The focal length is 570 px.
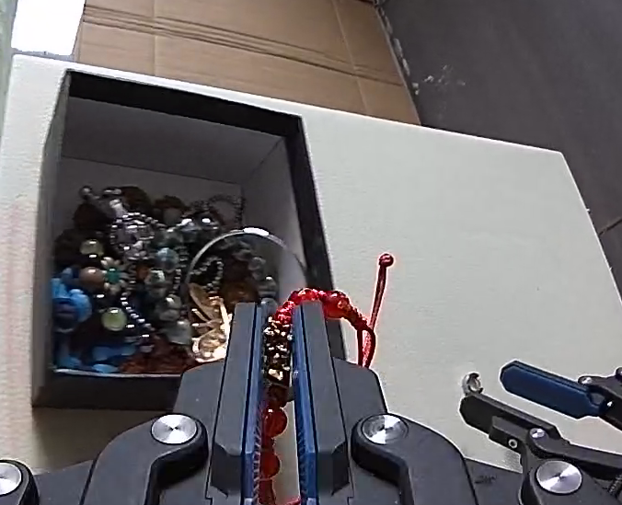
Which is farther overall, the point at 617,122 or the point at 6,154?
the point at 617,122

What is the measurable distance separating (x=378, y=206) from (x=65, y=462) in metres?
0.221

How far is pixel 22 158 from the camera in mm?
227

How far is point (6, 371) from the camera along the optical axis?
190 millimetres

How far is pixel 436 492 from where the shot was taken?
0.227ft

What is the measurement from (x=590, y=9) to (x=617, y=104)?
0.562 feet

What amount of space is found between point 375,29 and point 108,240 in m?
1.172

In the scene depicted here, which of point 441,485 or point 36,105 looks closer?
point 441,485

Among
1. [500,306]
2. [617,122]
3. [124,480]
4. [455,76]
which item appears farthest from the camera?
[455,76]

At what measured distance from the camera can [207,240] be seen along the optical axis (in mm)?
228

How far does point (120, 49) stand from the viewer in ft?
2.787

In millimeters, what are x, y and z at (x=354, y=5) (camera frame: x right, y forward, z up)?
(110, 1243, 579)

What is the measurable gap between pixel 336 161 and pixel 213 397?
0.253m

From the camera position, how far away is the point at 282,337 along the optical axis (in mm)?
126

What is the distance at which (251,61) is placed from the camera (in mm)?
986

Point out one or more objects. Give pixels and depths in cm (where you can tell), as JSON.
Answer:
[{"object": "black jewelry box", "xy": [112, 390], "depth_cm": 17.2}, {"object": "red beaded string bracelet", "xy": [326, 305]}, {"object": "ring", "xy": [474, 381]}]

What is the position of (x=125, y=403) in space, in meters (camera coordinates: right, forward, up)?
(-0.066, 0.194, -0.056)

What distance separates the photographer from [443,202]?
0.363 metres
